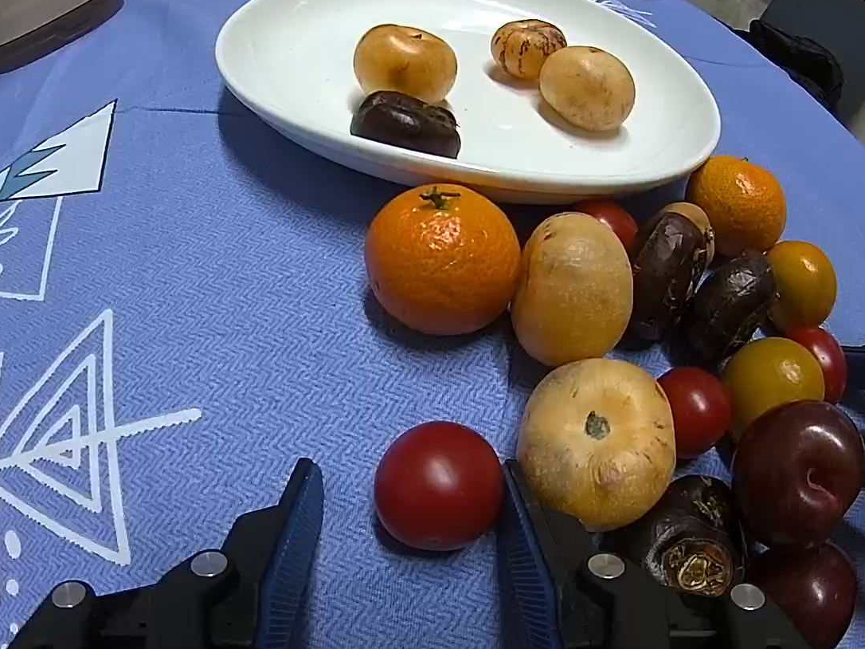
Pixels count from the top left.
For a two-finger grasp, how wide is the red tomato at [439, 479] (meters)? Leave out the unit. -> 0.03
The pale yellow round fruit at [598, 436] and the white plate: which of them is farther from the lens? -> white plate
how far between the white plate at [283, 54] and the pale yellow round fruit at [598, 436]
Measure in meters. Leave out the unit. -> 0.24
